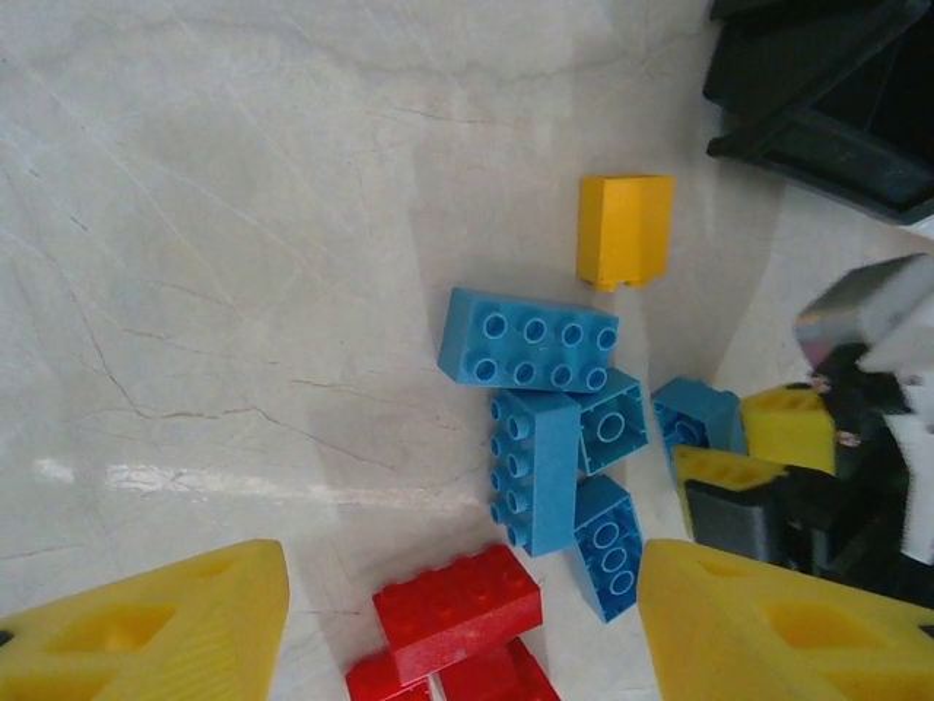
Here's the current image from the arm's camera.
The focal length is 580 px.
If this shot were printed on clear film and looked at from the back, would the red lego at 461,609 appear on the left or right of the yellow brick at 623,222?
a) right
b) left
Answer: a)
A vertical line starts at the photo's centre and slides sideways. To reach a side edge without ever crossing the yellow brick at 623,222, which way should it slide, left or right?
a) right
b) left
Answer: b)
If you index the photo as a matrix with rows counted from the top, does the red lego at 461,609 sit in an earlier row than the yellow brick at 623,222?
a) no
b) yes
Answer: a)
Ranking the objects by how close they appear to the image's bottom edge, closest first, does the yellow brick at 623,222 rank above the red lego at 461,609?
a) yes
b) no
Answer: b)
